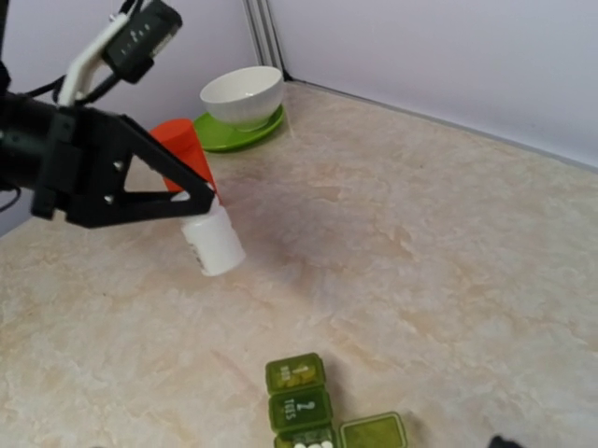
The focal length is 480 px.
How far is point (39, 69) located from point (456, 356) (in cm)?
64.5

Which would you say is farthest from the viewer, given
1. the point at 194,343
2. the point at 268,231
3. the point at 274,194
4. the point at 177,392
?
the point at 274,194

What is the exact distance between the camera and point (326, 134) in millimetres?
639

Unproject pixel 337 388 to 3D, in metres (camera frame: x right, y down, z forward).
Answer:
(0.032, 0.121, 0.340)

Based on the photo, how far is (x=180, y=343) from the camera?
1.326ft

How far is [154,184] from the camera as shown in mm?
633

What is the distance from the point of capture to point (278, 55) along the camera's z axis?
861mm

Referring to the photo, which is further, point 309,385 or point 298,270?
point 298,270

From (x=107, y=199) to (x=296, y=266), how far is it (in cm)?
21.9

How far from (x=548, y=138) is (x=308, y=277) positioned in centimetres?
34.2

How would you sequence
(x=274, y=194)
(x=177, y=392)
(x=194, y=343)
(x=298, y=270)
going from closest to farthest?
1. (x=177, y=392)
2. (x=194, y=343)
3. (x=298, y=270)
4. (x=274, y=194)

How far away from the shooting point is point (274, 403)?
313 mm

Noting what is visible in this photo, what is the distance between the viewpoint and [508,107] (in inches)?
21.67

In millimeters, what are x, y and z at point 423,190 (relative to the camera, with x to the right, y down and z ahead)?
(138, -36, 500)

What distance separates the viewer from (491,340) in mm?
342

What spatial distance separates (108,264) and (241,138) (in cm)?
26.7

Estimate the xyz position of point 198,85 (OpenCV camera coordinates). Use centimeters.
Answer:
(-16.7, -24.2, 80.4)

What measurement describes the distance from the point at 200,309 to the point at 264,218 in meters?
0.13

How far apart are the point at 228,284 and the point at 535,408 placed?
0.937ft

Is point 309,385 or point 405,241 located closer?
point 309,385

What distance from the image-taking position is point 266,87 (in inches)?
27.26

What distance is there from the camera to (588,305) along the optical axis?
0.34m
